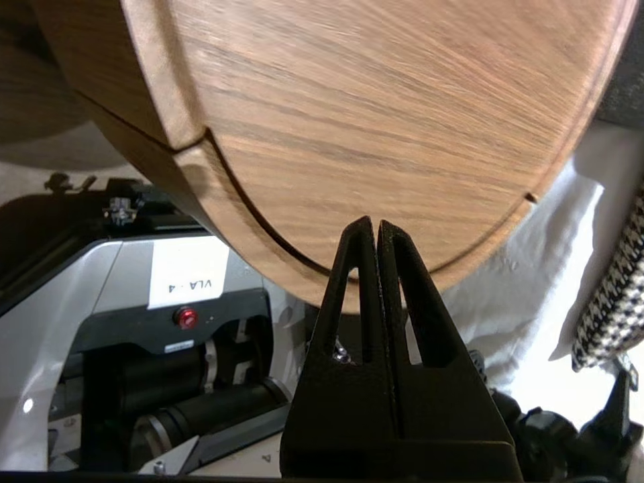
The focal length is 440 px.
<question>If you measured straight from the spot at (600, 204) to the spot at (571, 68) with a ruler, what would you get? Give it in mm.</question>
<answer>roughly 393 millimeters</answer>
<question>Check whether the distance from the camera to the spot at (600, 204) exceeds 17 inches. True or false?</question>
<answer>True.</answer>
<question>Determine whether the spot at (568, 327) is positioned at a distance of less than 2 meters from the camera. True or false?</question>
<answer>True.</answer>
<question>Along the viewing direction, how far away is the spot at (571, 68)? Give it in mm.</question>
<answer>Estimated at 320 millimeters.</answer>
